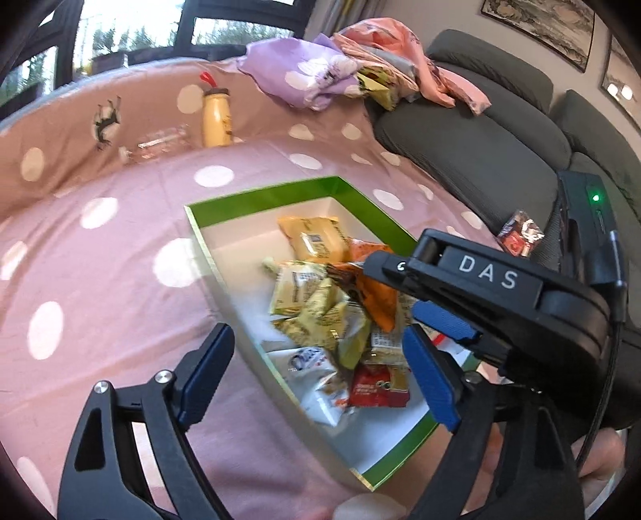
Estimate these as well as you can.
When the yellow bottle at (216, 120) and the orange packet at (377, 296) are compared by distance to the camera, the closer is the orange packet.
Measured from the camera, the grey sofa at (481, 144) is 59cm away.
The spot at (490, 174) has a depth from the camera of 58cm.
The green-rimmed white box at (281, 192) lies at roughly 28cm from the camera.
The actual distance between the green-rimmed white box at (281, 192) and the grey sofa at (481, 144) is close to 70cm.
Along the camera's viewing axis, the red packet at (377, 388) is 18cm out.
